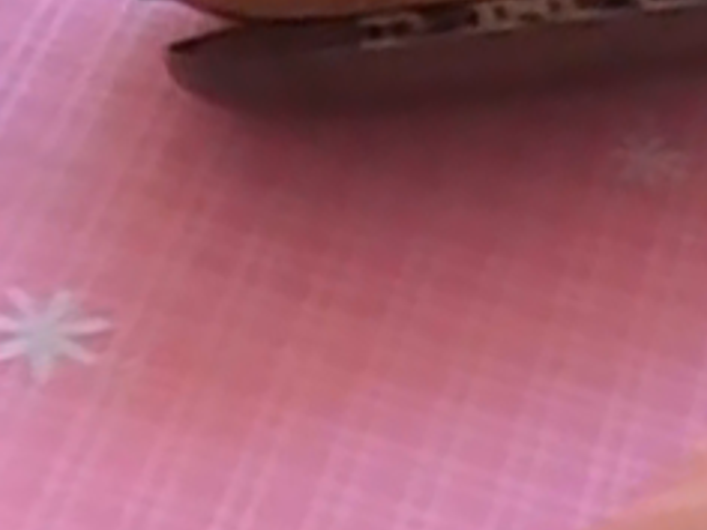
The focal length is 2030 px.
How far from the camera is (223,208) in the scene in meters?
0.412

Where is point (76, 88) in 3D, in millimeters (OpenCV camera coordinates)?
(-57, -37, 425)

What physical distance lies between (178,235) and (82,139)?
3.1cm

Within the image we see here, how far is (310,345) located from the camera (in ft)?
1.291

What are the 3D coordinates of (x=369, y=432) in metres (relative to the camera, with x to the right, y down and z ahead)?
(0.003, 0.031, 0.384)

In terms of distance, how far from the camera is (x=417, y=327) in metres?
0.398

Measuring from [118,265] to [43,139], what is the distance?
0.115 ft

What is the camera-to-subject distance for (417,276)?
405 millimetres

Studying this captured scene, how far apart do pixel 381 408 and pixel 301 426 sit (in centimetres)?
1.6

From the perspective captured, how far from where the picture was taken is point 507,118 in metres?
0.427

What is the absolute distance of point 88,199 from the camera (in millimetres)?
411

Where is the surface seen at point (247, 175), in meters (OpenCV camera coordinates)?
(-0.022, -0.018, 0.416)

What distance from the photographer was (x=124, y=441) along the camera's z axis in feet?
1.245

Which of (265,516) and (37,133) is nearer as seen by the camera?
(265,516)

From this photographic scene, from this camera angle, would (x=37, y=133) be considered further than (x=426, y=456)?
Yes

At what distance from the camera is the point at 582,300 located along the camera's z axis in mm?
403

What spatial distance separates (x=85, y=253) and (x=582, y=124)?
0.108 m

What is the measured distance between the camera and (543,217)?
0.416 metres

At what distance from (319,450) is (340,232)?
5.0 cm

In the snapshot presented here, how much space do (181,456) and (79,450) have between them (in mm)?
19

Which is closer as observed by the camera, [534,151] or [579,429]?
[579,429]
